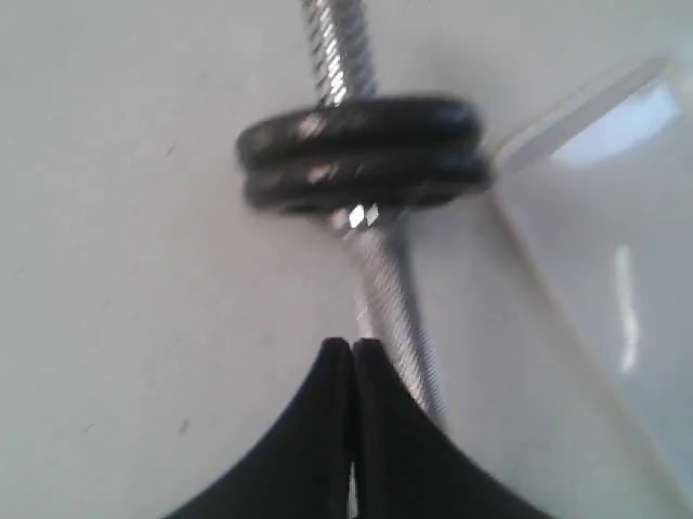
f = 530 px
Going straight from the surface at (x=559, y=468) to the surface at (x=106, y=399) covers 23 centimeters.
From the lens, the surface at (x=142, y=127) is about 22 centimeters away.
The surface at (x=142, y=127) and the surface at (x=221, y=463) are 14 centimeters apart.
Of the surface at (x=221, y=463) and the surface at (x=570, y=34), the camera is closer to the surface at (x=221, y=463).
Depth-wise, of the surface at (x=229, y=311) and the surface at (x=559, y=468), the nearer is the surface at (x=229, y=311).
